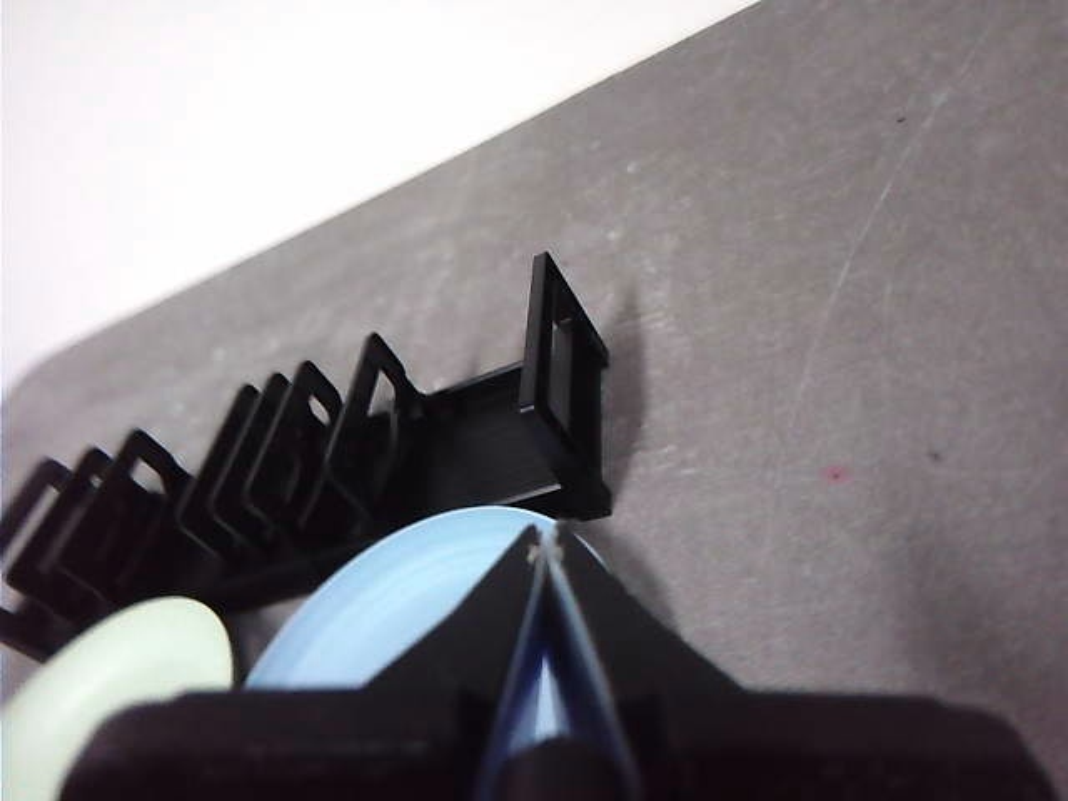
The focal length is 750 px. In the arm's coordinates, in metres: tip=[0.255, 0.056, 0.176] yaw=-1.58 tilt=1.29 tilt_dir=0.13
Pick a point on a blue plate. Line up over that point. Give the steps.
Blue plate: at (409, 593)
Where the gripper would land: below the picture
Error right in the picture: about -0.152 m
Error up in the picture: about 0.145 m
Picture right, in the arm's axes = (cos(yaw), sin(yaw)) = (cos(-1.58), sin(-1.58)) = (-0.009, -1.000)
Picture up, in the arm's axes = (-sin(yaw), cos(yaw)) = (1.000, -0.009)
Move = error right * picture right + error up * picture up = -0.152 * (-0.009, -1.000) + 0.145 * (1.000, -0.009) = (0.146, 0.151) m
Goal = tip + move = (0.255, 0.056) + (0.146, 0.151) = (0.401, 0.207) m
Length of the move = sqrt(0.146^2 + 0.151^2) = 0.210 m
Lined up already (within 0.02 m)? 0.210 >= 0.02, so no
